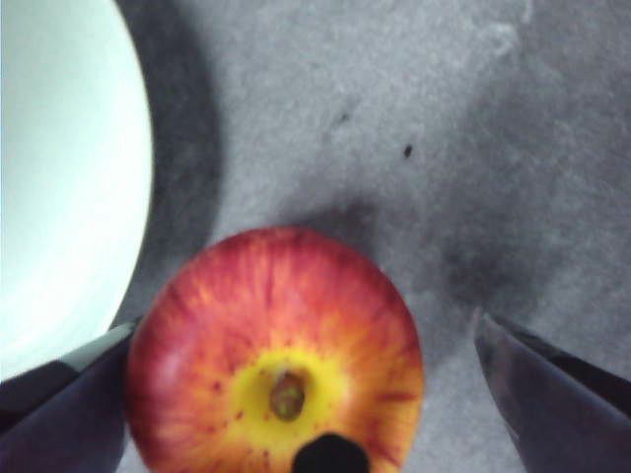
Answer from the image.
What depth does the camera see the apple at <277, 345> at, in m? approx. 0.090 m
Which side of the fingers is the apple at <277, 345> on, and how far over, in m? left 0.009 m
